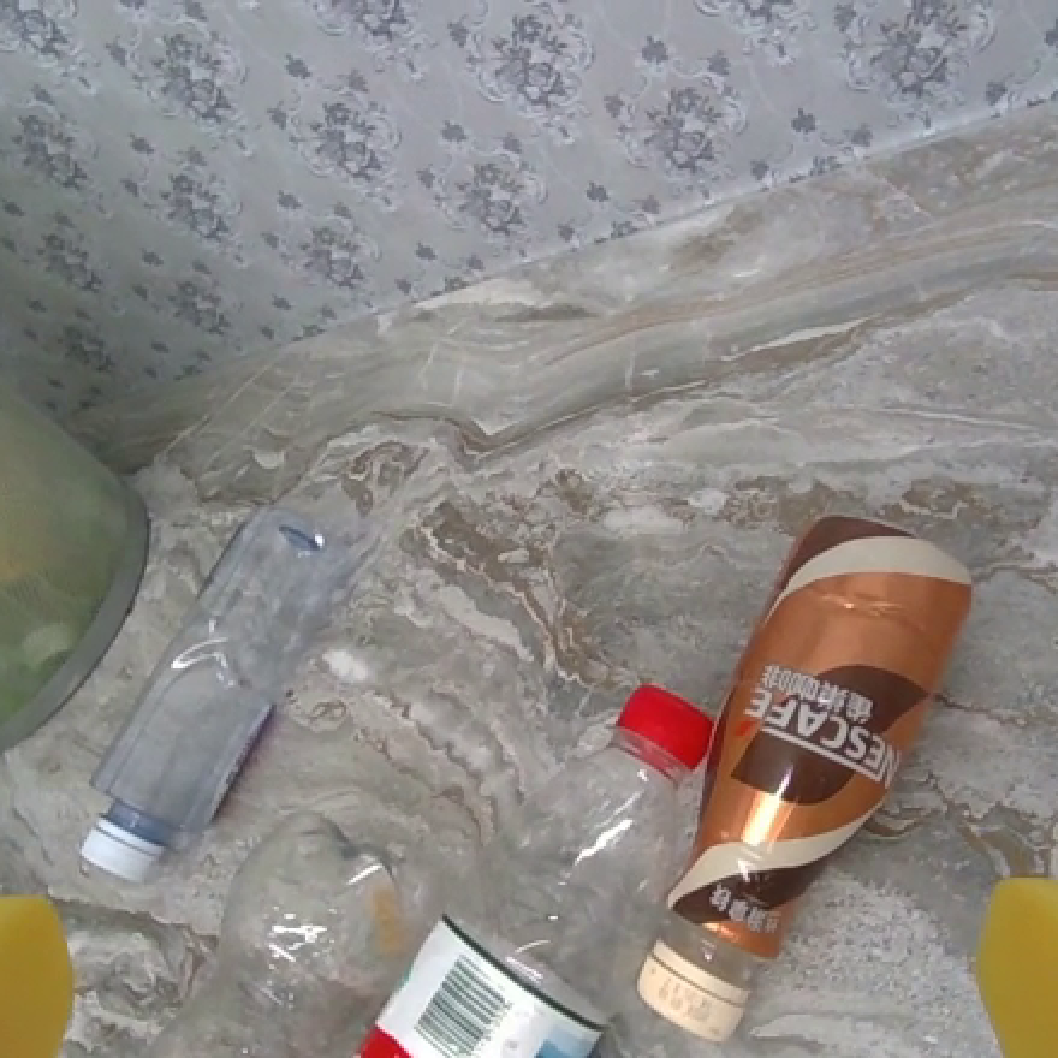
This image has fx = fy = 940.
Input: Which side of the image should the brown-labelled bottle at (818, 722) move toward to become horizontally centred?
Options: left | right
Output: left
Input: Assuming the crushed label-less bottle at (284, 977) stays put, should the brown-labelled bottle at (818, 722) be carried down or up in the picture to reach it?
Options: up | down
Output: down
Input: Which direction, right or left, would a robot push the brown-labelled bottle at (818, 722) to get it to the crushed label-less bottle at (284, 977)?
Options: right | left
Output: left
Input: Would the brown-labelled bottle at (818, 722) be too wide for fingers opened to 100 millimeters?
Options: No | Yes
Output: No
